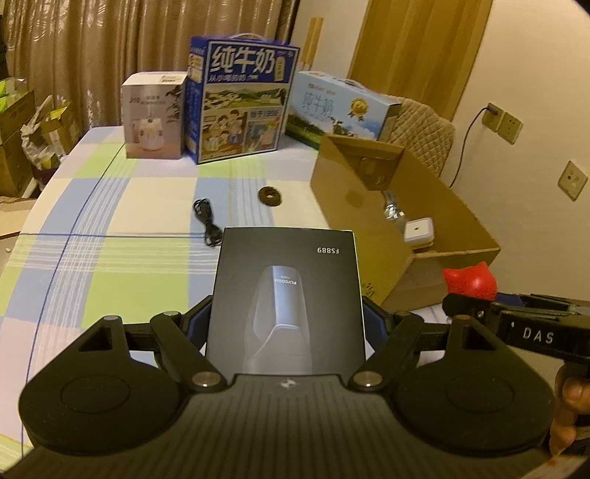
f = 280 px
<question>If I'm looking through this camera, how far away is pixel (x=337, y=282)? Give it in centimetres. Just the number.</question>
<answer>13.7</answer>
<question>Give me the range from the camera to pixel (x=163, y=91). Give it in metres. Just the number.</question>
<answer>0.454</answer>
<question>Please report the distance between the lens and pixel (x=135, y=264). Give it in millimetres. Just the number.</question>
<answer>352</answer>
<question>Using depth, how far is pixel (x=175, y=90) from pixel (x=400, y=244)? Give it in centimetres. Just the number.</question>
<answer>48.8</answer>
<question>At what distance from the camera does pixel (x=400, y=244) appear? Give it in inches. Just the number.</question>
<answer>11.9</answer>
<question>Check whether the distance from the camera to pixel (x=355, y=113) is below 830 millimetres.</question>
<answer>yep</answer>
